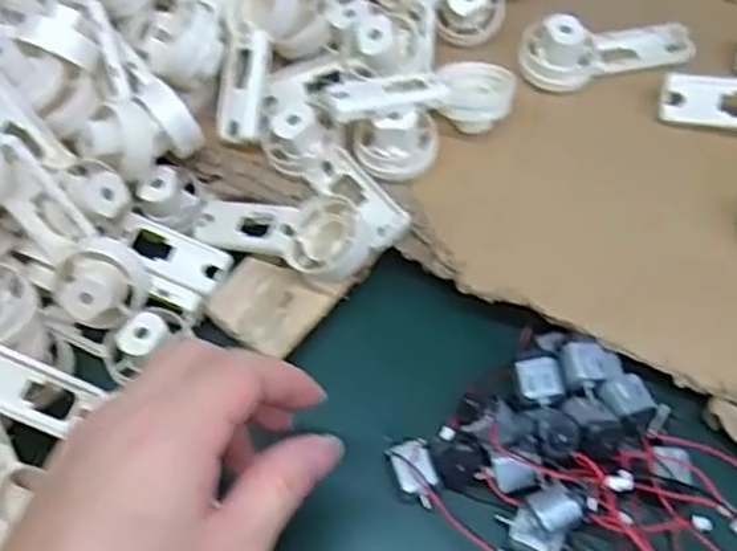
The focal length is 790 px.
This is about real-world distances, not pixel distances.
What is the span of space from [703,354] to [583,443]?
0.419 feet

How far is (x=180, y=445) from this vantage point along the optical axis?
0.768 feet

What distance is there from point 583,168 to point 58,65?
277 millimetres

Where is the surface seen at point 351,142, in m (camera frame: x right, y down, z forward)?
(-0.008, -0.066, 0.390)

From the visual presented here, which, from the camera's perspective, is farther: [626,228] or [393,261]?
[626,228]

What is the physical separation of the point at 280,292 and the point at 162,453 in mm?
154

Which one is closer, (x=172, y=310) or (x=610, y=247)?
(x=172, y=310)

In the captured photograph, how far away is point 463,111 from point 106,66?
177 mm

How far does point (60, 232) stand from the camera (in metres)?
0.358

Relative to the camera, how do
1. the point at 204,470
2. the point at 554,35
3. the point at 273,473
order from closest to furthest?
the point at 204,470 < the point at 273,473 < the point at 554,35

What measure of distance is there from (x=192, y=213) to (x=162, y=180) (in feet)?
0.073

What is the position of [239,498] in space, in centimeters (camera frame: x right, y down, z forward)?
(-4.1, 7.1, 24.9)

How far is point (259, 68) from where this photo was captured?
1.316 ft

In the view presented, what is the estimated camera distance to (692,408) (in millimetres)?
345

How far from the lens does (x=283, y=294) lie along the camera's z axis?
0.376 m

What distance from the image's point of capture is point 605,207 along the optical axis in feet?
1.416

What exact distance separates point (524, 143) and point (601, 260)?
0.076 m

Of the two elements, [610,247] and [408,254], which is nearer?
[408,254]

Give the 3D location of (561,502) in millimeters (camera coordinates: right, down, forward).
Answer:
(74, 87, 301)

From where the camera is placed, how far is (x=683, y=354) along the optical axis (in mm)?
407

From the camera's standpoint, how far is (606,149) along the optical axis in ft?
1.427

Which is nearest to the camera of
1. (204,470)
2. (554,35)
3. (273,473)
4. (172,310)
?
(204,470)

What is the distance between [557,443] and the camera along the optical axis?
0.304 m
